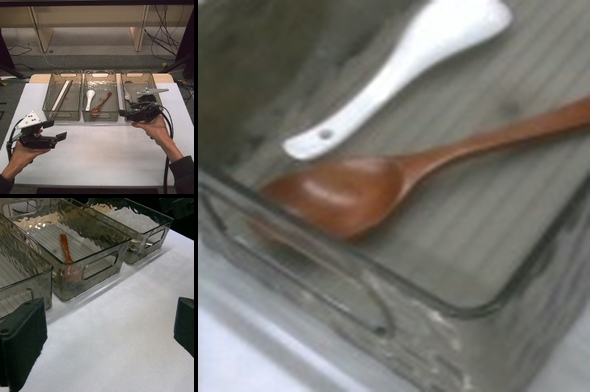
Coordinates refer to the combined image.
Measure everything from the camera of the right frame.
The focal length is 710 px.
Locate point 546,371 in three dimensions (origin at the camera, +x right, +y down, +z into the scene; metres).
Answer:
(0.051, 0.060, 0.241)

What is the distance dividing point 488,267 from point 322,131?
0.101 m

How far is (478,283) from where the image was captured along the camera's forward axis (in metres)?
0.264

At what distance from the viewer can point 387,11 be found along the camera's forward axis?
1.188 feet

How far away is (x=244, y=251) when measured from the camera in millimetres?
263

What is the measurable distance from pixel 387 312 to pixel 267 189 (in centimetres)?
9.9

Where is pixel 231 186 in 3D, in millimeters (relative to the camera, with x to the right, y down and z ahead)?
(-50, -3, 213)

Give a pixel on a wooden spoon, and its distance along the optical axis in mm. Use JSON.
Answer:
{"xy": [432, 160], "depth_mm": 288}

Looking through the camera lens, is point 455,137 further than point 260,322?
Yes

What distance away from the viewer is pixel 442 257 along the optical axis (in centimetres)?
27.4

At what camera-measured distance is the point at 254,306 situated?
274 mm

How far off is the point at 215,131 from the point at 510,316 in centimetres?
16.4

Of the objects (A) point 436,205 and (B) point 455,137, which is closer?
(A) point 436,205

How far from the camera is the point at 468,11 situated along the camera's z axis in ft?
1.126

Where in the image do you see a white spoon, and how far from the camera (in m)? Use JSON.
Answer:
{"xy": [400, 66], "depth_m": 0.331}

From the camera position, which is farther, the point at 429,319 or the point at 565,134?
the point at 565,134

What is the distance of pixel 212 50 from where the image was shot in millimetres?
271

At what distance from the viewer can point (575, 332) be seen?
24.8cm

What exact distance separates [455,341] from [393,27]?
216mm
